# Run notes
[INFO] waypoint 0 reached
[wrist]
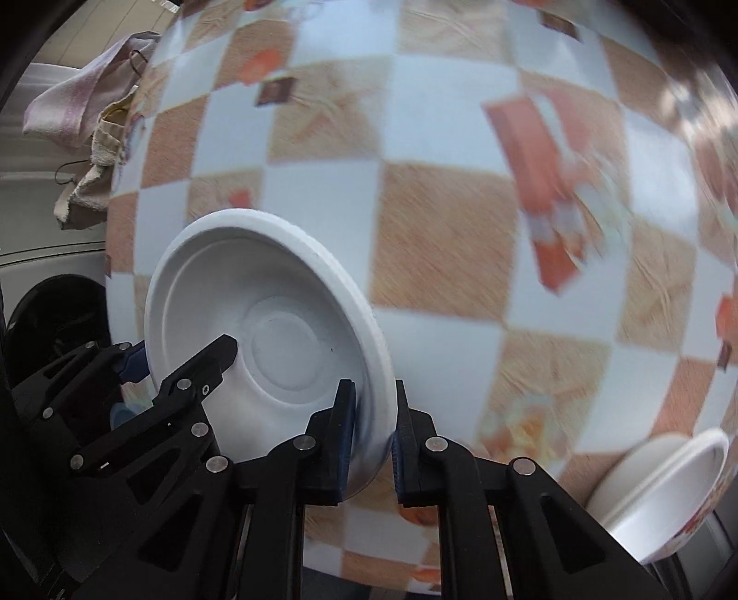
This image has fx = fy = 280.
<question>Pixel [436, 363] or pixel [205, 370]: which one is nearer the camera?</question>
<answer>pixel [205, 370]</answer>
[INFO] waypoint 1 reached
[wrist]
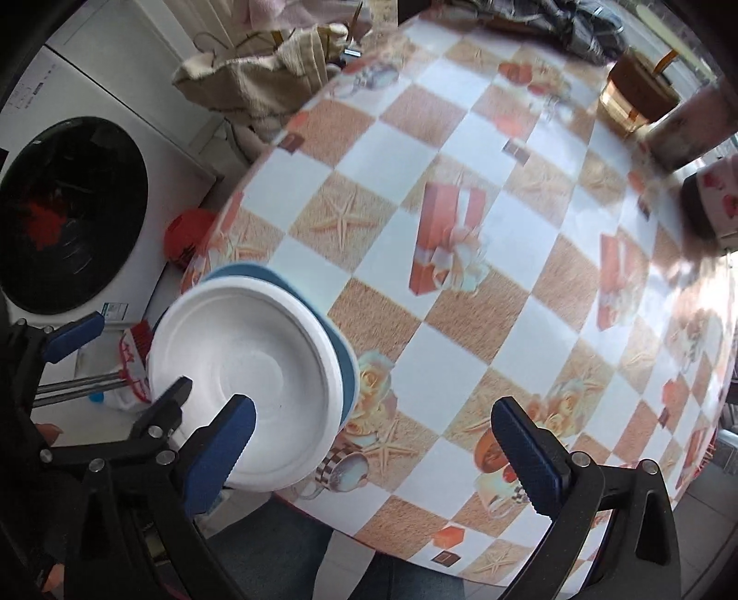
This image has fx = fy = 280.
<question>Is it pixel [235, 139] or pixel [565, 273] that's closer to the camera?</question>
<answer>pixel [565, 273]</answer>
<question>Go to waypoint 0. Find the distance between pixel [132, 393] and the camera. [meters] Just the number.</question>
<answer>0.211</answer>
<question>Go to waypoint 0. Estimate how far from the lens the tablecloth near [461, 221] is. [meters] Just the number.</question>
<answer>0.137</answer>
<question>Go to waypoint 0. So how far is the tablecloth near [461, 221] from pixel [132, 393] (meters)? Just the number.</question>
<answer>0.328</answer>
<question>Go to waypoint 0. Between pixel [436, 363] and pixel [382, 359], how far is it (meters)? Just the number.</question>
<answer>0.068</answer>
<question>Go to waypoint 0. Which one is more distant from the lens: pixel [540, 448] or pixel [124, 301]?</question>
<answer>pixel [124, 301]</answer>
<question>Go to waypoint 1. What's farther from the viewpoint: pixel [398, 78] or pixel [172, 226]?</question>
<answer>pixel [172, 226]</answer>
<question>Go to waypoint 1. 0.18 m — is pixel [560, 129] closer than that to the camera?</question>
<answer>No</answer>
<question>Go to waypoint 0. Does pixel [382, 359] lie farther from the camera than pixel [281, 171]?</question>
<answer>No</answer>
